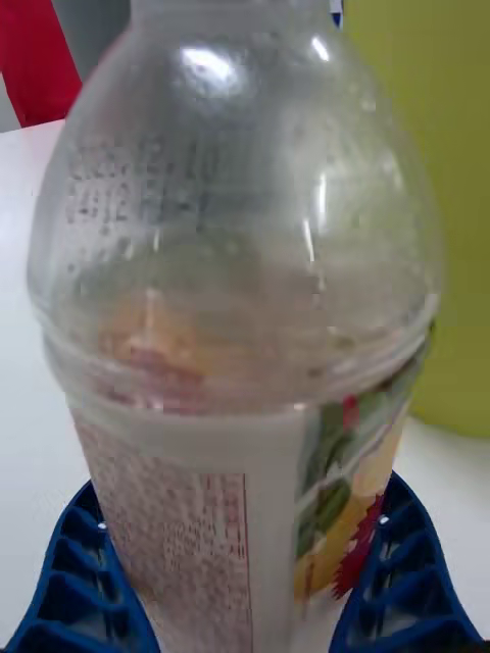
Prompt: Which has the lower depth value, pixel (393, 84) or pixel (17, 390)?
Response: pixel (393, 84)

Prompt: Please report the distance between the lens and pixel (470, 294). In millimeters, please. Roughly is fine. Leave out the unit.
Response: 157

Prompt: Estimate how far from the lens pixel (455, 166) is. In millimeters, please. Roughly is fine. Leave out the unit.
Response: 135

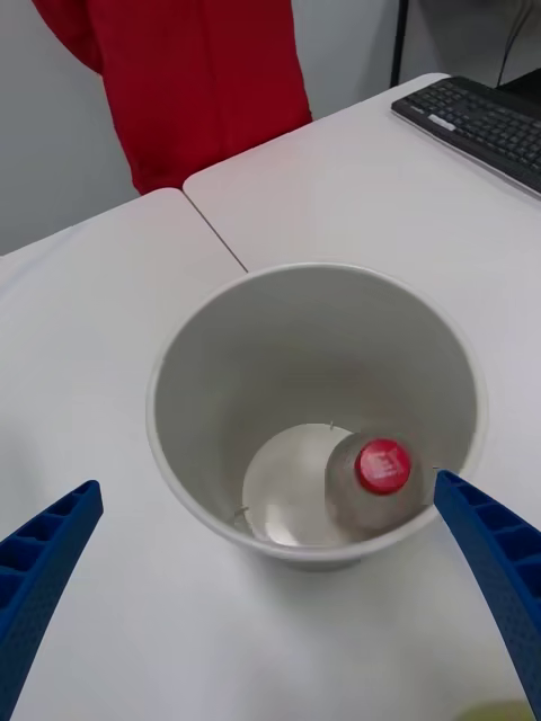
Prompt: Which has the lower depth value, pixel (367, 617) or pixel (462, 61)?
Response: pixel (367, 617)

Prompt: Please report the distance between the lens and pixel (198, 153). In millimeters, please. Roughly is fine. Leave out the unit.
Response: 821

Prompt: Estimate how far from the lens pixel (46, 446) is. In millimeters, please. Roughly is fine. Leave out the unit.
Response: 519

